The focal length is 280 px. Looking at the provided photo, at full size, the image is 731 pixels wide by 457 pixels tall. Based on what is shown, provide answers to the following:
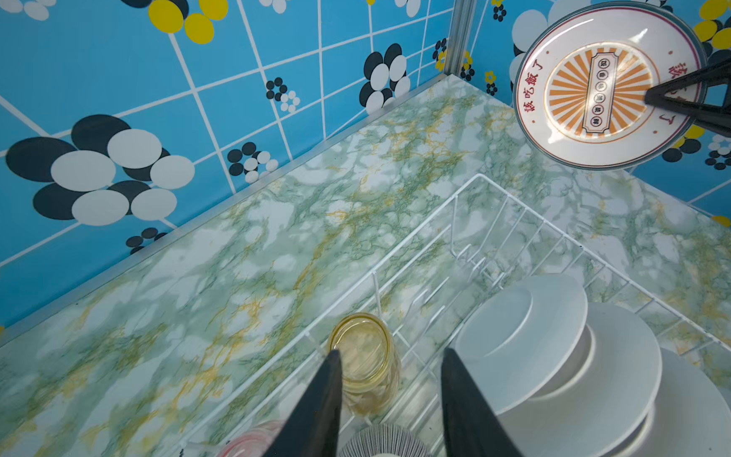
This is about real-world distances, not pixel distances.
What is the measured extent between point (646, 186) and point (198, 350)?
78.3cm

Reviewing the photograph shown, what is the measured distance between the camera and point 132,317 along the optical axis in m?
0.42

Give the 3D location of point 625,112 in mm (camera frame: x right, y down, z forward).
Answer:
(294, -121, 282)

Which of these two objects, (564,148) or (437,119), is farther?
(437,119)

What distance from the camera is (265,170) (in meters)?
0.56

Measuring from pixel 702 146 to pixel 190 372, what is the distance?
87.1cm

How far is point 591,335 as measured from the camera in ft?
0.82

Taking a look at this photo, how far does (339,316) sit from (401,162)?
0.29m

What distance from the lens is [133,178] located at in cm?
42.4

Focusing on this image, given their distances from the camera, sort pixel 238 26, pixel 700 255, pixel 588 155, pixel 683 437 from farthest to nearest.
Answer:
pixel 700 255, pixel 238 26, pixel 588 155, pixel 683 437

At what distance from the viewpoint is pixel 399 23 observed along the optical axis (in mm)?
547

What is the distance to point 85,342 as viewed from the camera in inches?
15.92

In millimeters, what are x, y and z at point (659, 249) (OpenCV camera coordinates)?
(482, 33, 424)

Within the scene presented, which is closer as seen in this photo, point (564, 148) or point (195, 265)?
point (564, 148)

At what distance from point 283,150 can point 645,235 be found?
0.66 m

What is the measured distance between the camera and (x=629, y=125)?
28.1cm

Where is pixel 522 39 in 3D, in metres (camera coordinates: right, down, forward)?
(0.353, -0.396, 0.569)

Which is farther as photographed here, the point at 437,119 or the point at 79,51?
the point at 437,119

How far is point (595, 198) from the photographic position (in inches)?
18.85

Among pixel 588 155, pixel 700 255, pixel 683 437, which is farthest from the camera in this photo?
pixel 700 255

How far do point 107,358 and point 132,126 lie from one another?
272mm

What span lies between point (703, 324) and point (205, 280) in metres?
0.71

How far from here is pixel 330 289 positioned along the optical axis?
0.42 m
